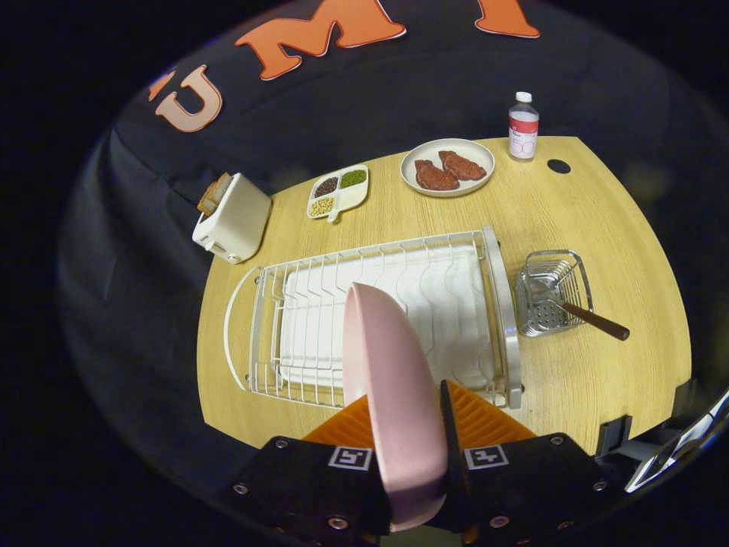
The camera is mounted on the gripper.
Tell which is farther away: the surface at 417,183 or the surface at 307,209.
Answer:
the surface at 307,209
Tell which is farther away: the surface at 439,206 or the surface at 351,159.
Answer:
the surface at 351,159
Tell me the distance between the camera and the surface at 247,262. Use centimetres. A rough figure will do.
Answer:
61 centimetres
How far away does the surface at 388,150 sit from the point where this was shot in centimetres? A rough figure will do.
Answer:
62 centimetres
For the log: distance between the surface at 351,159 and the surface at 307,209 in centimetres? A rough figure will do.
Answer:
25 centimetres
